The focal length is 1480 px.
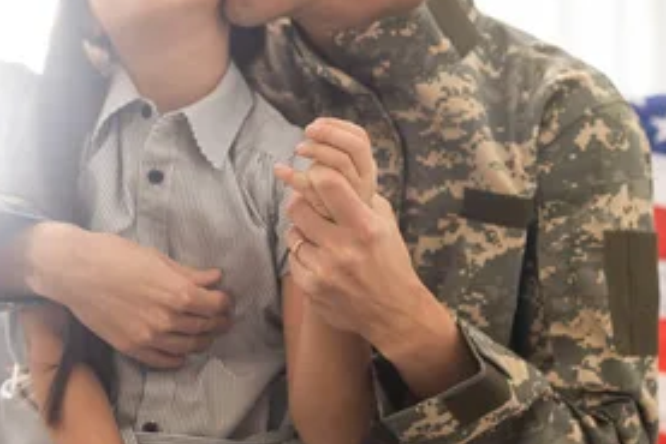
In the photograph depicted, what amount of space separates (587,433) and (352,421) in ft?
0.65

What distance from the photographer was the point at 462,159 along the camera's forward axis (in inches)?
52.3

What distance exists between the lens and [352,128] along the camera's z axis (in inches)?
42.7

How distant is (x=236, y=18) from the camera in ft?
4.37

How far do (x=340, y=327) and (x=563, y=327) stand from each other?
25 centimetres

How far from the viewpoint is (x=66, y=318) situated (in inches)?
51.1

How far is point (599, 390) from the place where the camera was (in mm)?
1276

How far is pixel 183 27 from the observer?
1320mm

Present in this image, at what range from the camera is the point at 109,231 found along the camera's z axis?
52.4 inches

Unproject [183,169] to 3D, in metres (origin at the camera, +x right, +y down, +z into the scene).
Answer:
(-0.13, -0.05, 1.32)

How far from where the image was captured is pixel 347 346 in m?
1.19

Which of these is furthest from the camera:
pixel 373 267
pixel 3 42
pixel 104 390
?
pixel 3 42

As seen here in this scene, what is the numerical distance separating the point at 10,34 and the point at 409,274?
4.91 feet

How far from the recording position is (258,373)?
4.26 ft

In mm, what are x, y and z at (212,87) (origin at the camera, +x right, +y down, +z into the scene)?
(-112, -125, 1371)

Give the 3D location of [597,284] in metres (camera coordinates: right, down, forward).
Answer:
(0.23, 0.05, 1.30)

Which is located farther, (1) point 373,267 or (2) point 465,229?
(2) point 465,229

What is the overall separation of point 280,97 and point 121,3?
0.19 meters

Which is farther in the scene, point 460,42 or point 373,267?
point 460,42

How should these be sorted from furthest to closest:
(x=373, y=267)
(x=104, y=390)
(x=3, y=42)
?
(x=3, y=42) → (x=104, y=390) → (x=373, y=267)

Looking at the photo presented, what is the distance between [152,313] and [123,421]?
5.2 inches

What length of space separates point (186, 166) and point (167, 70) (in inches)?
3.7

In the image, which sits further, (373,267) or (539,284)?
(539,284)
